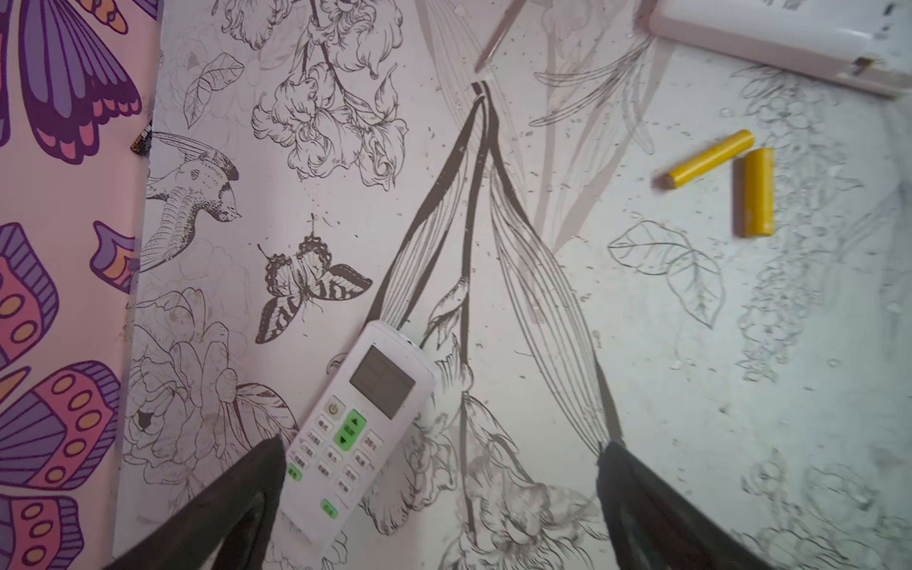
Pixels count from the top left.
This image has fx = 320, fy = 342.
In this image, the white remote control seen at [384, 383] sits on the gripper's left.
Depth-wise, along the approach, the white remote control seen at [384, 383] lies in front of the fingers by 87mm.
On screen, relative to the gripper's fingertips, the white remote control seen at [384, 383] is higher.
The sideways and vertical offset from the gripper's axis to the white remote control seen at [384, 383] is 30mm left and 53mm down.
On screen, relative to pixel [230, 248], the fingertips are lower.
